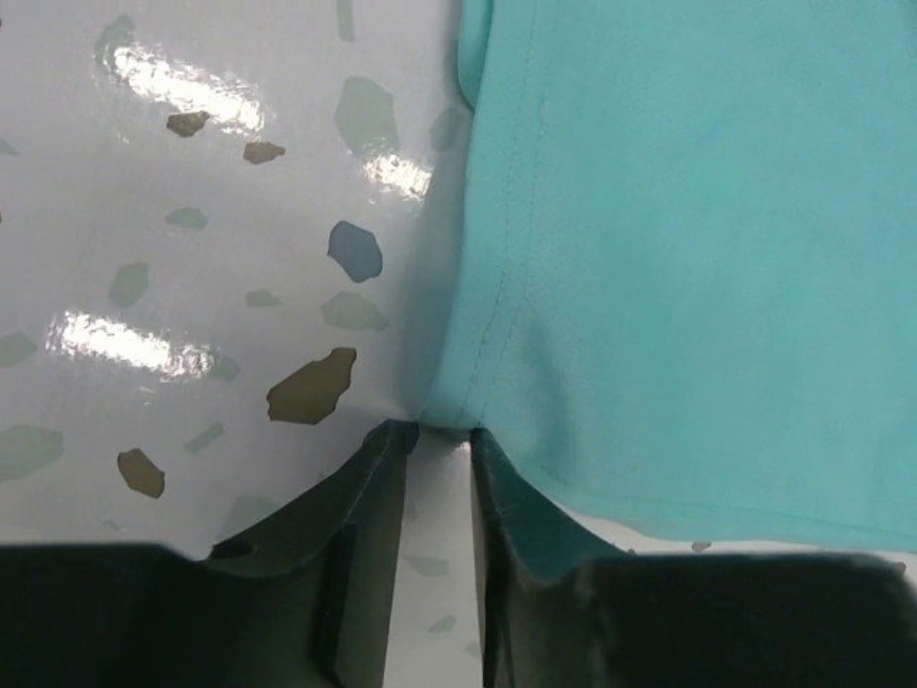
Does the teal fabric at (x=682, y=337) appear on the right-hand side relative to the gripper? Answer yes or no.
Yes.
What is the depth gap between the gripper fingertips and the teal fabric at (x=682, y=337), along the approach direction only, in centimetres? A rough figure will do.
About 4 centimetres.
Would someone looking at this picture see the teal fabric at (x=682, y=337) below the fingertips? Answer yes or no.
No.
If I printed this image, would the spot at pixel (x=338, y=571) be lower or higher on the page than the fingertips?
Lower.
